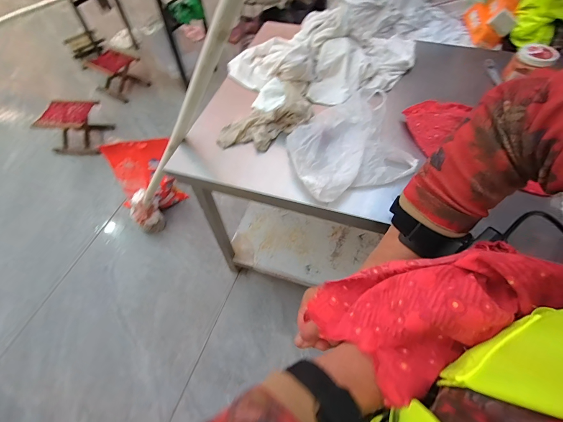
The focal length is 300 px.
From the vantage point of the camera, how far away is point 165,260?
1.493 metres

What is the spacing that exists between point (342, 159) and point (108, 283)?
1269 mm

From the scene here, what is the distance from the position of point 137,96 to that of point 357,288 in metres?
2.457

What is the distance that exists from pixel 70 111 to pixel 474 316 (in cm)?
237.0

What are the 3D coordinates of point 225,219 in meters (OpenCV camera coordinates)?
(-0.298, 0.046, 1.587)

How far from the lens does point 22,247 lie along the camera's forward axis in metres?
1.560

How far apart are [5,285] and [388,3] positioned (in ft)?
8.156

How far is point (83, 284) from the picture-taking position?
1.388 m

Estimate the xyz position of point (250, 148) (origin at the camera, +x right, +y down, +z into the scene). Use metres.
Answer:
(-0.085, -0.171, 0.810)

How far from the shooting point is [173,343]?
4.247 feet

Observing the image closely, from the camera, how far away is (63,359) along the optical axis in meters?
1.222

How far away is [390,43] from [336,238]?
778mm

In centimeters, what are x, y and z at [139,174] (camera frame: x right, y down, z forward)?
(-70.6, -18.4, 148.0)

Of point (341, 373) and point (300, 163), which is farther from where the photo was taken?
point (300, 163)

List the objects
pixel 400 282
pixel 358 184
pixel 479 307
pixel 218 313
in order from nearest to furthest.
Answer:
pixel 479 307 < pixel 400 282 < pixel 358 184 < pixel 218 313

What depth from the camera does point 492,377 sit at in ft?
0.615

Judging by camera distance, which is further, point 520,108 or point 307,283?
point 307,283

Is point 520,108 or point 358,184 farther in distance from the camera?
point 358,184

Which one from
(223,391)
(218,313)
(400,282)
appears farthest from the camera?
(218,313)

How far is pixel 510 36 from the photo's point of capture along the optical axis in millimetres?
1603

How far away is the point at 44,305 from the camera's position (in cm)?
134.8

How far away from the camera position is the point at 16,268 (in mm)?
1509

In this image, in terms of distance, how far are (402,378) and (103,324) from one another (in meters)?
1.442
